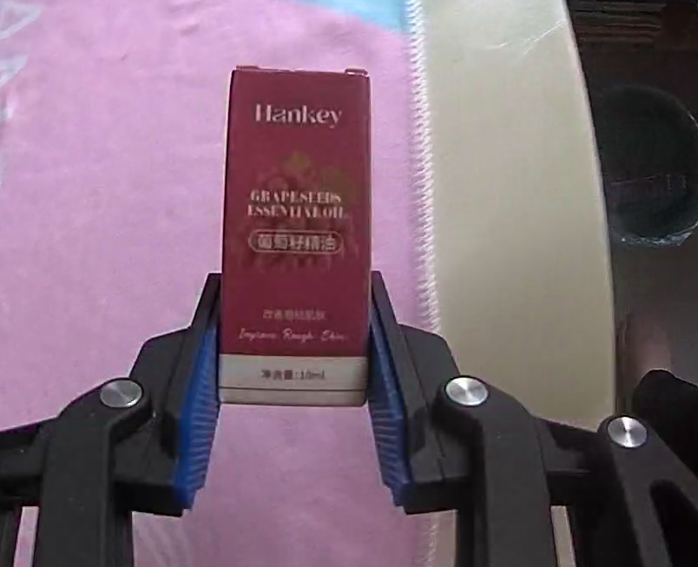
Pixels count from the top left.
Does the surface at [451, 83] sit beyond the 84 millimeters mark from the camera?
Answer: yes
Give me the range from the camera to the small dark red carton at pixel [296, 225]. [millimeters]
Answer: 100 millimeters
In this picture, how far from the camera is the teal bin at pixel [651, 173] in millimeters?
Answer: 791 millimeters
